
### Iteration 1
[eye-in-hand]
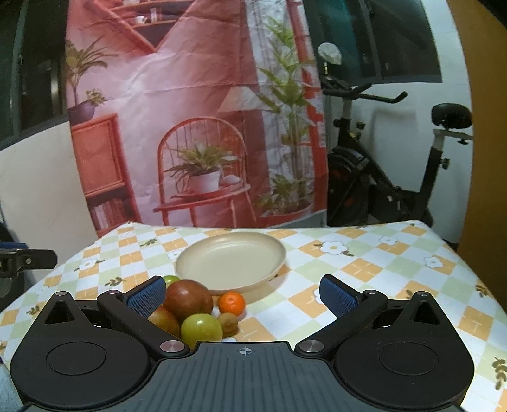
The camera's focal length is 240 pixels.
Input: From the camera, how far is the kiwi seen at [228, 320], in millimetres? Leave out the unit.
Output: 272
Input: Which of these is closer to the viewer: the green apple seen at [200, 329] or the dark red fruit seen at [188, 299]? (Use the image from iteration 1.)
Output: green apple
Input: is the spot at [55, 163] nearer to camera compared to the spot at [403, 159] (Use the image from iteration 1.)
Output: Yes.

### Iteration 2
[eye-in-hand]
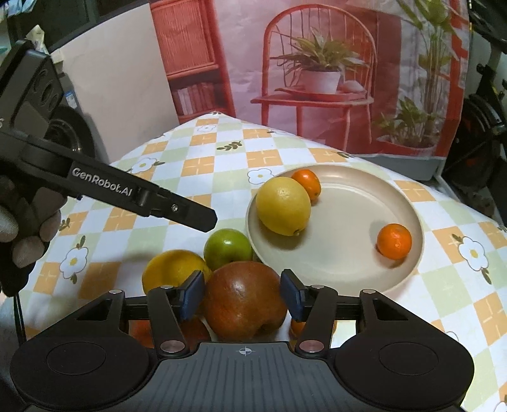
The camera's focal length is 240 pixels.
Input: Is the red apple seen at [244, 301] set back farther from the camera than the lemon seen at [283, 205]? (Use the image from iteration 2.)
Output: No.
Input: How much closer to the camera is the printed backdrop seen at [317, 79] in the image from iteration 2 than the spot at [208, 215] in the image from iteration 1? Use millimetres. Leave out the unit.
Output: 401
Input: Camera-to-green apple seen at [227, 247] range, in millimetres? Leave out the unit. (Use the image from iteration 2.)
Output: 202
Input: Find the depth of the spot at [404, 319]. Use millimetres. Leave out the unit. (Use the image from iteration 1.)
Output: 60
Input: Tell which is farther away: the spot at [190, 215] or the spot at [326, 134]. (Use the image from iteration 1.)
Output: spot at [326, 134]
